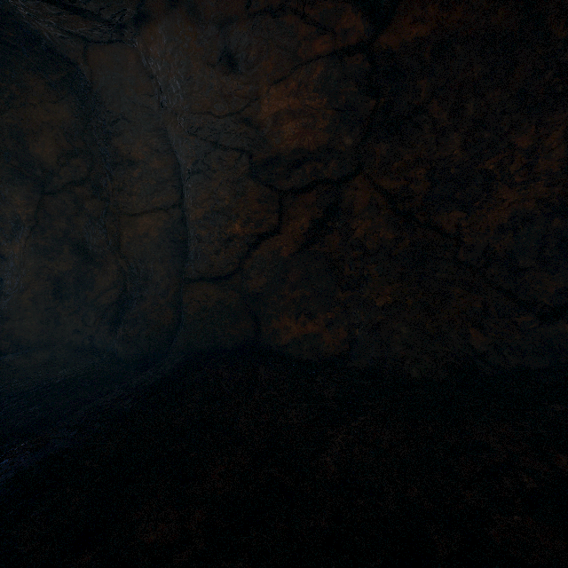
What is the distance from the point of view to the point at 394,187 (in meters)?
3.69

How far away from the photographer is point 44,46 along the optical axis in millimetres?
4039

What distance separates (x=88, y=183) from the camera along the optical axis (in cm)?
538

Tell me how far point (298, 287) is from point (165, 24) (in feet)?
12.6

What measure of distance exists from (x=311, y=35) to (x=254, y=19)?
2.36 ft

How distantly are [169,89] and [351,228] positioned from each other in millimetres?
3388

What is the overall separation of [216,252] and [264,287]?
37.8 inches

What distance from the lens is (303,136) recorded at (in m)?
4.05

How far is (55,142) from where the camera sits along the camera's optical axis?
5.12 meters

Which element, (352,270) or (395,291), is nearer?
(395,291)

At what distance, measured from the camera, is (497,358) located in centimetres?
317

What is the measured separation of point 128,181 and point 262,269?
2861 millimetres

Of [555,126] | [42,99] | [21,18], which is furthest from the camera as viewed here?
[42,99]

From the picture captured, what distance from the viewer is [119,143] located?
15.6 feet

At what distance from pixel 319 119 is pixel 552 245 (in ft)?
11.2

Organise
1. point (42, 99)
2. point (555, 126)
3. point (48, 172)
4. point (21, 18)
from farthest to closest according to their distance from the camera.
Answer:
point (48, 172), point (42, 99), point (21, 18), point (555, 126)

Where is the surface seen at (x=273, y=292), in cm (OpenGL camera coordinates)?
(-16, -13, -441)

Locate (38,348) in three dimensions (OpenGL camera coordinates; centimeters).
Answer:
(-449, -118, -519)

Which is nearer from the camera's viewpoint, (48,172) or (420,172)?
(420,172)

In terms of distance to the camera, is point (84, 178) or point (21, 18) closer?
point (21, 18)

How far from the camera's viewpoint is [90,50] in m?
4.00

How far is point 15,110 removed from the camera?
4852mm

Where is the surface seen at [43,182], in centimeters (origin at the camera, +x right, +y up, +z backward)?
(-464, 197, -549)
